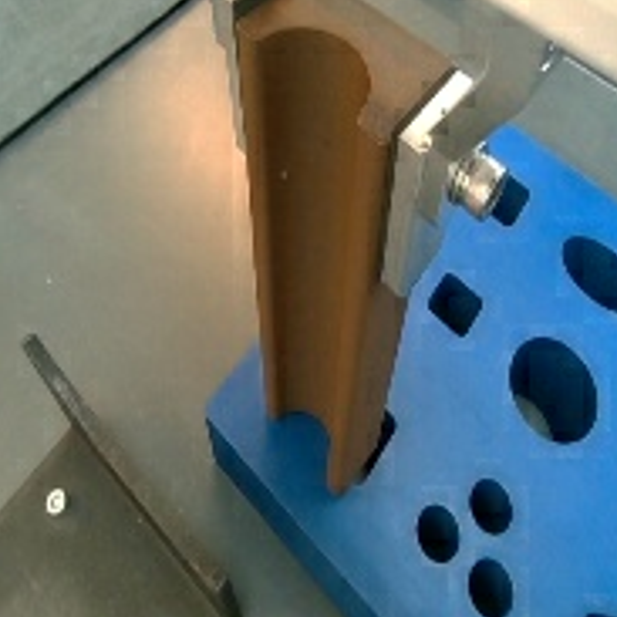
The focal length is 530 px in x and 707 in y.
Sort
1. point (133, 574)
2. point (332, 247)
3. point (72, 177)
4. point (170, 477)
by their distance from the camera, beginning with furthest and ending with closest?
point (72, 177) → point (170, 477) → point (133, 574) → point (332, 247)

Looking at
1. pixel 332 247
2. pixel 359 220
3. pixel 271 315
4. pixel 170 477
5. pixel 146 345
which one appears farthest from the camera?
pixel 146 345

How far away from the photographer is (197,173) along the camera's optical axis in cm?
37.3

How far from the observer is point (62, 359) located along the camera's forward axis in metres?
0.311

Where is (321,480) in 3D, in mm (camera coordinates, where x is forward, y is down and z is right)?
(237, 58, 6)

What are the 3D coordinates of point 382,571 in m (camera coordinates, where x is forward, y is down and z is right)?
(0.223, 0.083, 0.031)

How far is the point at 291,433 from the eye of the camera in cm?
24.5

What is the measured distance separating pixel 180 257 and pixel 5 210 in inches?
4.94

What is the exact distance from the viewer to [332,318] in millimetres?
182

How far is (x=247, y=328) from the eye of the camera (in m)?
0.324

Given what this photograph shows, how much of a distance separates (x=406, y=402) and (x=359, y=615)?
7.5 centimetres

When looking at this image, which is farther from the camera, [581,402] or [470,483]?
[581,402]

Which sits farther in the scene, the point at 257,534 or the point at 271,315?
the point at 257,534

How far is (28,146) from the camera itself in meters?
0.377

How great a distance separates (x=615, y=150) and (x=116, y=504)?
1.287 feet

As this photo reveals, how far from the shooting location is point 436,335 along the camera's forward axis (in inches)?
10.59

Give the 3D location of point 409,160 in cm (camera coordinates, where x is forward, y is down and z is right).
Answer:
(10.6, -2.3, 2.0)

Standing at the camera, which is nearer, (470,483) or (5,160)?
(470,483)

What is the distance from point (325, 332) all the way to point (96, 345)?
0.184 meters

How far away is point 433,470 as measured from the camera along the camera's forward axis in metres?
0.241

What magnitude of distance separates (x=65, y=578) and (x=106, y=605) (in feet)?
0.077

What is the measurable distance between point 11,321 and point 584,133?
41.8 centimetres

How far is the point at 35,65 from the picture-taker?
38.2 centimetres
